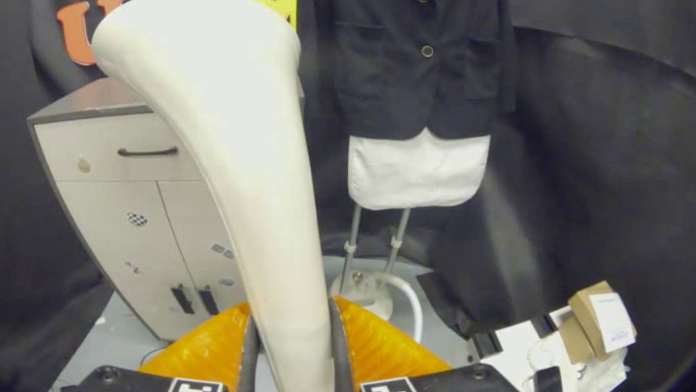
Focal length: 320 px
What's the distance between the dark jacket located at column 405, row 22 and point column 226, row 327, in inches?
~13.9 in
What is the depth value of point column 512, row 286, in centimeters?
~51.3 cm
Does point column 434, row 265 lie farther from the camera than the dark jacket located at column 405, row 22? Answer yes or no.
Yes
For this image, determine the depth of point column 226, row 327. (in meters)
~0.104 m
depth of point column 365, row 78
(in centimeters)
~32.2 cm
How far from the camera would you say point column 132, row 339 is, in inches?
~14.9 in
